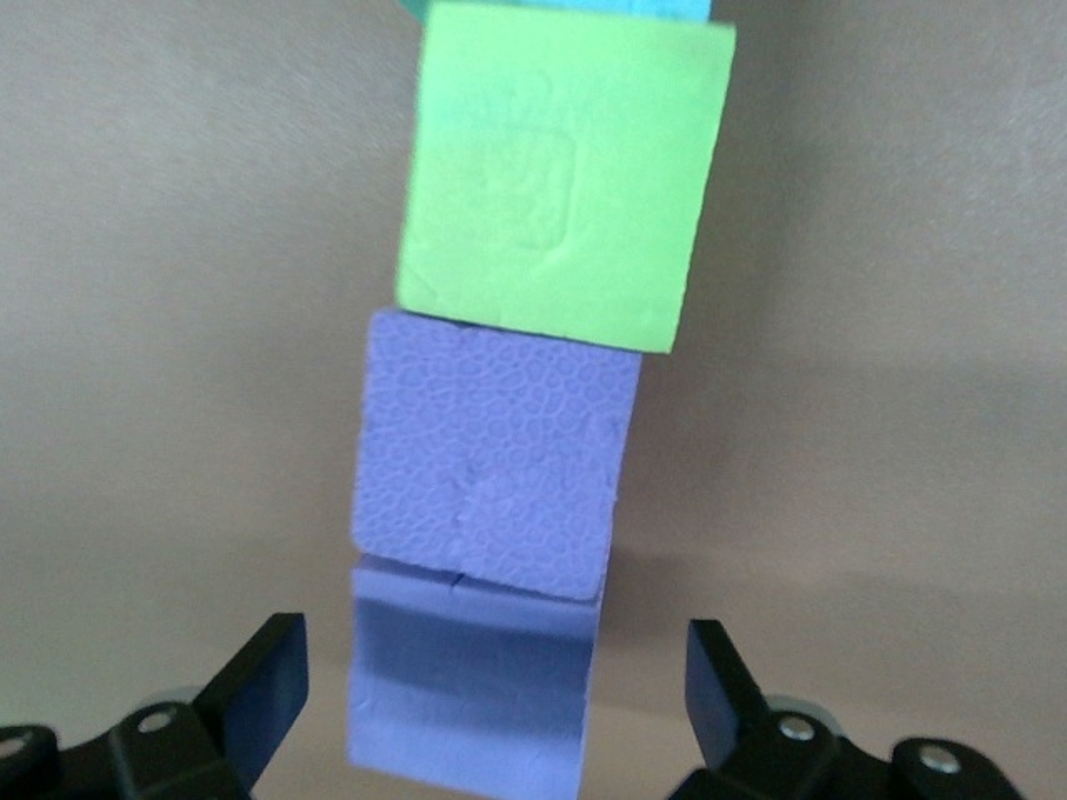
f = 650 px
the purple block at (494, 437) width across - 57 mm.
measured depth of the purple block at (494, 437) - 140 mm.
